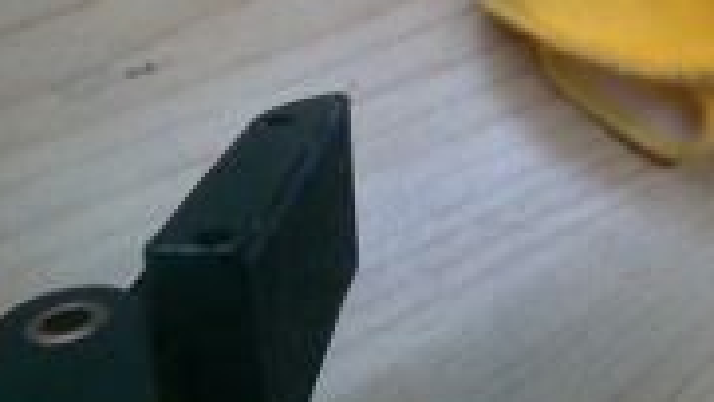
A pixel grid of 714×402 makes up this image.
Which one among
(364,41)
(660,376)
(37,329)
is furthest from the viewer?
(364,41)

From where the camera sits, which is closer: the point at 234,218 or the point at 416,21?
the point at 234,218

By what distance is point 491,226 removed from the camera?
0.453 ft

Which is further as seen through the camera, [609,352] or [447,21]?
[447,21]

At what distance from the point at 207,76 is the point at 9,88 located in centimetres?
3.3

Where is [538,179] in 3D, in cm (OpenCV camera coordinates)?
(3.0, -0.4, 14.1)

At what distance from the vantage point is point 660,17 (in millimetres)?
134

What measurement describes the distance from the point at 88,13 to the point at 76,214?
0.132 ft

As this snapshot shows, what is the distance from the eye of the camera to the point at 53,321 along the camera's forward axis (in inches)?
2.82

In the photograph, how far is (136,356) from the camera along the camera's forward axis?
0.066 m

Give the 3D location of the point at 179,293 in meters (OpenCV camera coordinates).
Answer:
(-0.013, 0.007, 0.071)

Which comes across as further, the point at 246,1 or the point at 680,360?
the point at 246,1

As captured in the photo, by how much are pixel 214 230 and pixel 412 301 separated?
2.57 inches

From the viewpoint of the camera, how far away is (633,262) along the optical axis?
0.438 ft

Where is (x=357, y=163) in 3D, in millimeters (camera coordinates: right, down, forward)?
(1, -6, 145)

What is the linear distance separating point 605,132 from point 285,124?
0.237 feet

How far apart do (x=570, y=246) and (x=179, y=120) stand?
6.9cm

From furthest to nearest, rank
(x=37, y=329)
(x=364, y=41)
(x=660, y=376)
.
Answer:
(x=364, y=41) → (x=660, y=376) → (x=37, y=329)

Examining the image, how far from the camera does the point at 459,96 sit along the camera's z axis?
0.489 ft

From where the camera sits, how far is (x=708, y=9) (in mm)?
135

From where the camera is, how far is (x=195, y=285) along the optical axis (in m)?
0.071

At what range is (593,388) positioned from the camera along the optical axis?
0.126 meters
